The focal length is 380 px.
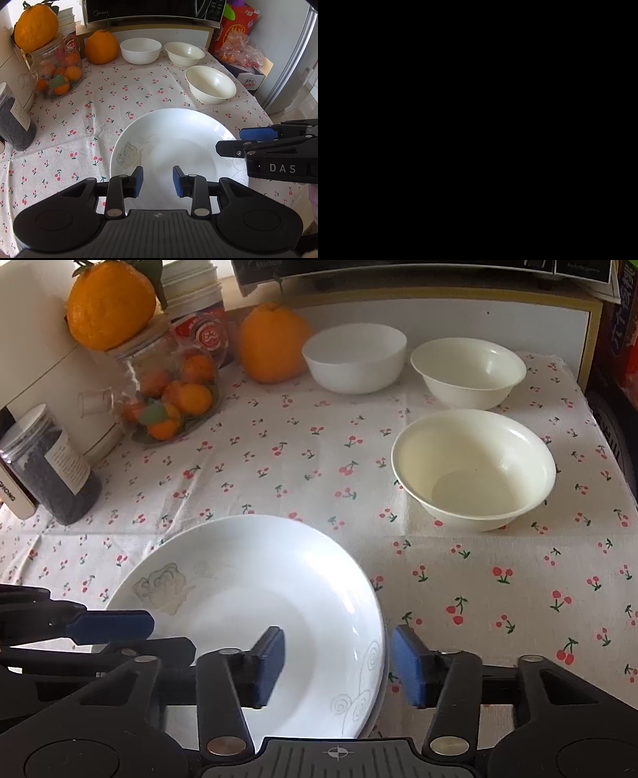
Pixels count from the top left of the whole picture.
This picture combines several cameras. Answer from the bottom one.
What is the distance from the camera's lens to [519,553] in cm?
23.3

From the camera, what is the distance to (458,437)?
0.283 meters

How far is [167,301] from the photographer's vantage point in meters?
0.379

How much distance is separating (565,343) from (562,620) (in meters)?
0.411

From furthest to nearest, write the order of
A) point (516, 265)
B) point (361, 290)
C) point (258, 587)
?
point (361, 290)
point (516, 265)
point (258, 587)

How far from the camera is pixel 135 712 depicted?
0.061 m

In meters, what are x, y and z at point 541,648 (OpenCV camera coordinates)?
(0.132, 0.076, 0.189)

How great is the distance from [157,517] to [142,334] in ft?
0.627

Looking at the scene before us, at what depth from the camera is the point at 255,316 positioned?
38.9 centimetres

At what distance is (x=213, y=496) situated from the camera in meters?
0.330

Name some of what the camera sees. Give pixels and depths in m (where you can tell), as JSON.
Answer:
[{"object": "white appliance", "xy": [7, 360]}, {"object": "cream bowl", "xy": [467, 369], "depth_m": 0.367}, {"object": "white bowl", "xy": [354, 356]}]

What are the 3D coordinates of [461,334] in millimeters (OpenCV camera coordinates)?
(182, -245, 435)

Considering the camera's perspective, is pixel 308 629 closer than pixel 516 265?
Yes

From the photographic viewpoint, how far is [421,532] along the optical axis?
261 mm

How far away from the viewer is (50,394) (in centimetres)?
32.8

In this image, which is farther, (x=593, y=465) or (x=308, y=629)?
(x=593, y=465)

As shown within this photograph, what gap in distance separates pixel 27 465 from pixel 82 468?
0.065 metres

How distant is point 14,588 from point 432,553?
0.258 m
